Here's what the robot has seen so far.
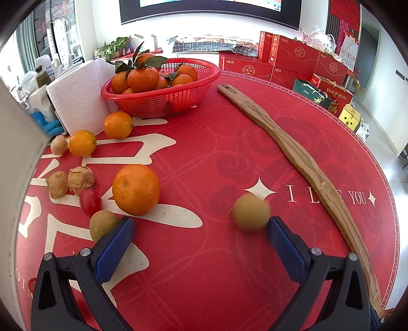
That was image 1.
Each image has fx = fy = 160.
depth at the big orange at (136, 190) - 97 mm
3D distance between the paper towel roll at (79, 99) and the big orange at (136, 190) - 147 mm
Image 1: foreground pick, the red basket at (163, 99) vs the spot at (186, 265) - The spot at (186, 265)
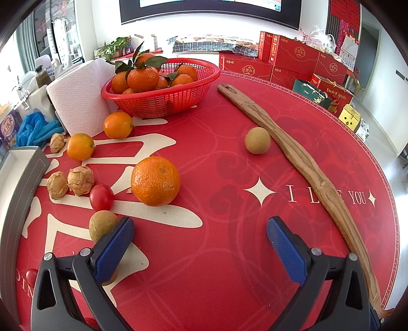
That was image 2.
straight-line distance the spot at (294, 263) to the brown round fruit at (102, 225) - 121 mm
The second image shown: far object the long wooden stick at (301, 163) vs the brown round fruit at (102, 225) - The long wooden stick
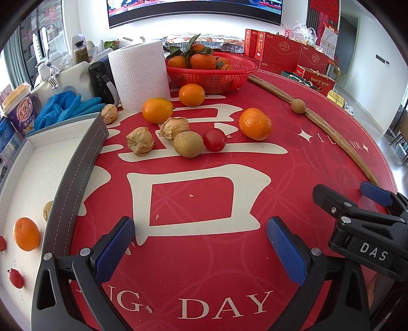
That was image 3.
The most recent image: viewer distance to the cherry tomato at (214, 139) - 142 mm
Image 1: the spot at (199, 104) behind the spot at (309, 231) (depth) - 105 mm
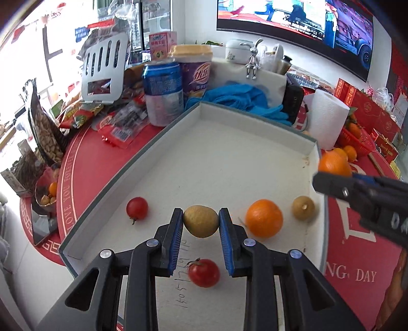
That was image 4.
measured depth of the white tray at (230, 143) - 221 mm
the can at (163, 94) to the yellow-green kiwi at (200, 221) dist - 187 mm
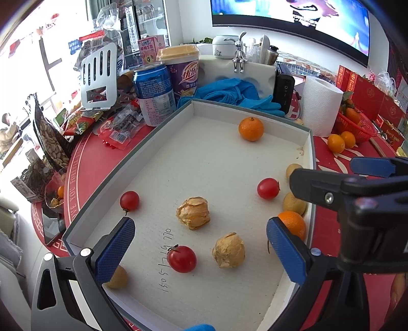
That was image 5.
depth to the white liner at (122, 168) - 169 mm
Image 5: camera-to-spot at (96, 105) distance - 253 mm
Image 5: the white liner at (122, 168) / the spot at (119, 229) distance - 104 mm
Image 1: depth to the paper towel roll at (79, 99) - 130 mm
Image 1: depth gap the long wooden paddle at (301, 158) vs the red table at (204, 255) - 41 mm
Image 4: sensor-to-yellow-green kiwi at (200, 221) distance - 104 mm
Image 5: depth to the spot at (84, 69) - 221 mm
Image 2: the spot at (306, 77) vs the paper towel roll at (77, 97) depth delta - 775 mm
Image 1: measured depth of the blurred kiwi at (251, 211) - 100 mm
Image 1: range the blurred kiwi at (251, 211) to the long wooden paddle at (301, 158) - 92 mm
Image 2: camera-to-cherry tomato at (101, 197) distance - 105 mm
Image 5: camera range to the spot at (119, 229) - 83 mm
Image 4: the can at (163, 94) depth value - 204 mm
